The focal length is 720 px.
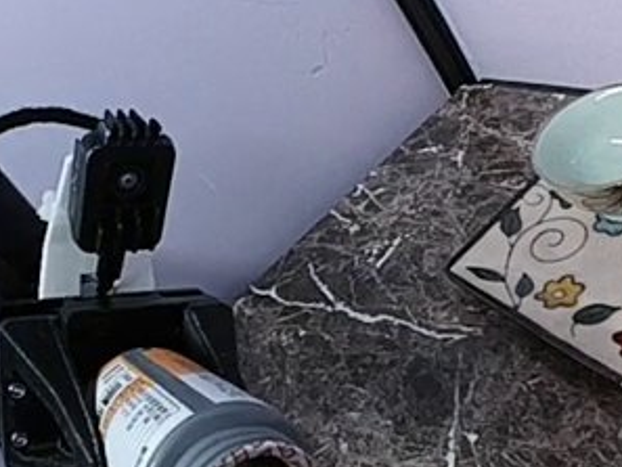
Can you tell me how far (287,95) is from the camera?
2.552 feet

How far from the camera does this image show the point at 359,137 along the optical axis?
0.833 meters

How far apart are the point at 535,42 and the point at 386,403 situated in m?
0.429

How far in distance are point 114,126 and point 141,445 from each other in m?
0.121

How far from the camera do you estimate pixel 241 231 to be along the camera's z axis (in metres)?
0.781

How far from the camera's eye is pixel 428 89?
870mm

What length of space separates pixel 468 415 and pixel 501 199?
226 millimetres

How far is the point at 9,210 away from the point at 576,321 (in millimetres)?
356

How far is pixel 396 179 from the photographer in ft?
2.448

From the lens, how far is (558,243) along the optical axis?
52.7 centimetres

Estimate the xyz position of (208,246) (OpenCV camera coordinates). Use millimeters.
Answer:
(-110, 13, 766)

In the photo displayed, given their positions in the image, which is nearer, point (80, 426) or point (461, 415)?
point (80, 426)

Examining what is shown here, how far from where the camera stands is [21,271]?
33.1 centimetres

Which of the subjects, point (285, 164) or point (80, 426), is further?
point (285, 164)

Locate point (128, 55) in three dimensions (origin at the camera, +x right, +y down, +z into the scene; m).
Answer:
(-0.175, -0.180, 0.684)

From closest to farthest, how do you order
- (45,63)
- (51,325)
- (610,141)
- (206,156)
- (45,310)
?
(51,325)
(45,310)
(610,141)
(45,63)
(206,156)

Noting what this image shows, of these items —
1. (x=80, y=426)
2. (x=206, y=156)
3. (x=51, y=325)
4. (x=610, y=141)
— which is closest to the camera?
(x=80, y=426)

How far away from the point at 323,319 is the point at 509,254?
0.179 metres

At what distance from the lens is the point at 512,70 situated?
79.3cm

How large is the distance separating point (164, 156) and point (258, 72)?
51.2cm

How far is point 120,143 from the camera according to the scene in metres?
0.253

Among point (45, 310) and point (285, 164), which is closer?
point (45, 310)

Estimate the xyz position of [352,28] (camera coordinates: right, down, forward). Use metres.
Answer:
(0.053, -0.234, 0.803)
